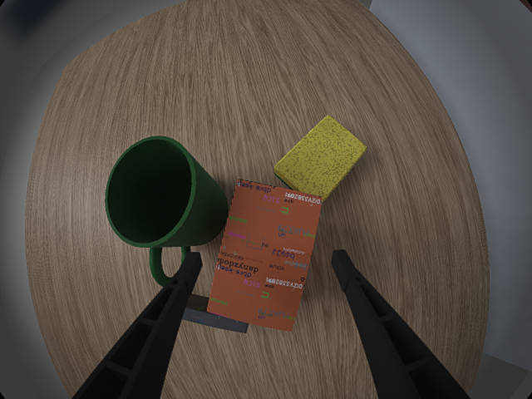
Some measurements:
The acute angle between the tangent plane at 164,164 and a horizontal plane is 90 degrees.
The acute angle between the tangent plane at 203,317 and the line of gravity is 90 degrees.
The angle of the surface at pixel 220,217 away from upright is 0 degrees.
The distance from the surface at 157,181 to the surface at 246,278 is 14.0 cm.
